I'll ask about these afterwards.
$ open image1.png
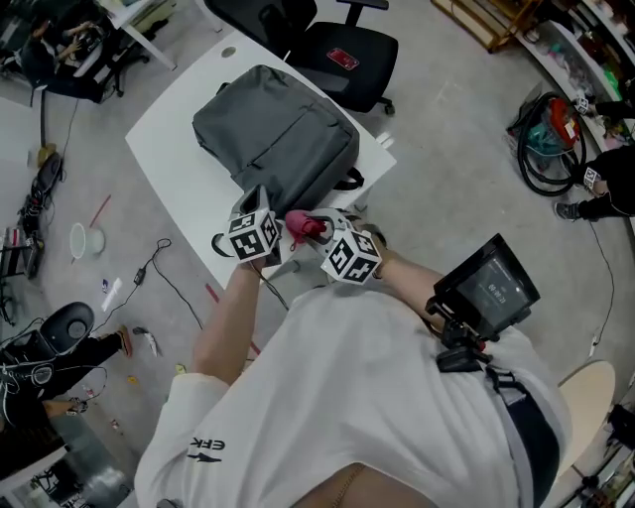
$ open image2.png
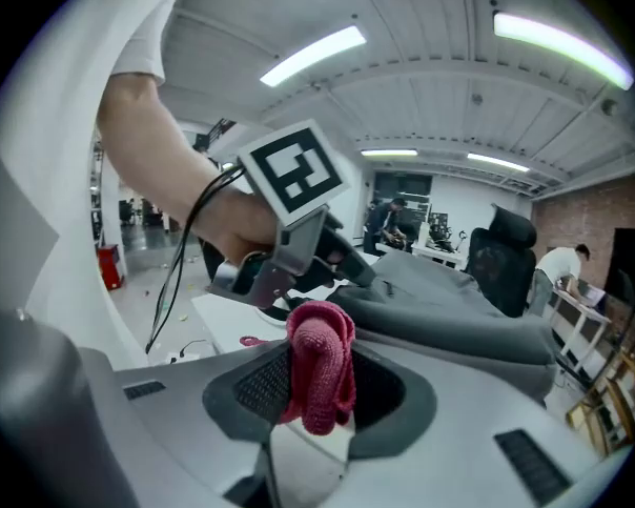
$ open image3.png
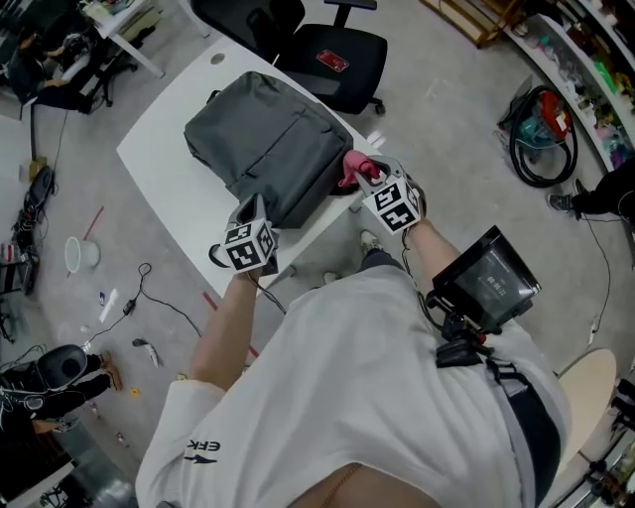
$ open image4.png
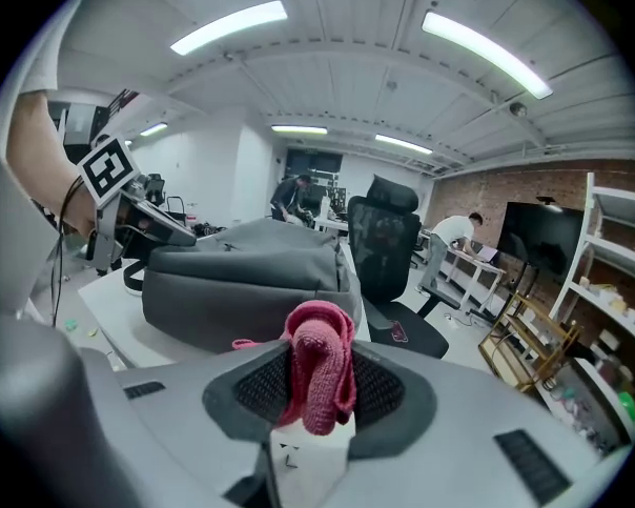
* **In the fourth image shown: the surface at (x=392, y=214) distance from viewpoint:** 83.5 centimetres
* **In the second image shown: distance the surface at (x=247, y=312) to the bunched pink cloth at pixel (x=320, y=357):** 25.3 centimetres
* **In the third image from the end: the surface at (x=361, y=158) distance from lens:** 400.0 centimetres
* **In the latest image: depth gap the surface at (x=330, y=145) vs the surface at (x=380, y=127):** 141.8 centimetres
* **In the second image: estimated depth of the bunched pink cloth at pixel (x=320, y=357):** 7.1 centimetres
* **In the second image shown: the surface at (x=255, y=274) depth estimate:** 13.2 centimetres
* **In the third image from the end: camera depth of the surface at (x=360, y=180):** 425.9 centimetres
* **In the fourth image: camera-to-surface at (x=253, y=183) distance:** 357.1 centimetres
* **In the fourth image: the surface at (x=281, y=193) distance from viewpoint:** 248.2 centimetres
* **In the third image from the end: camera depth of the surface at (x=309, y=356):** 7.3 centimetres
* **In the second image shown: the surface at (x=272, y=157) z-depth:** 9.3 centimetres
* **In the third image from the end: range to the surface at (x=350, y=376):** 7.3 centimetres
